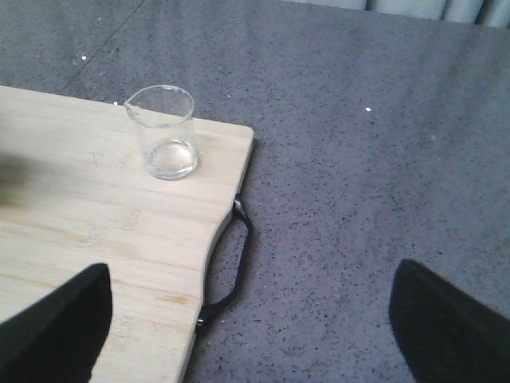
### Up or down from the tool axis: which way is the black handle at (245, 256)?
In the tool frame, pointing straight at the black handle at (245, 256) requires the gripper to move down.

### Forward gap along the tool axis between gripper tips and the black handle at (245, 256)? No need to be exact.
In the gripper's forward direction, the gap from the tips to the black handle at (245, 256) measures 14 cm.

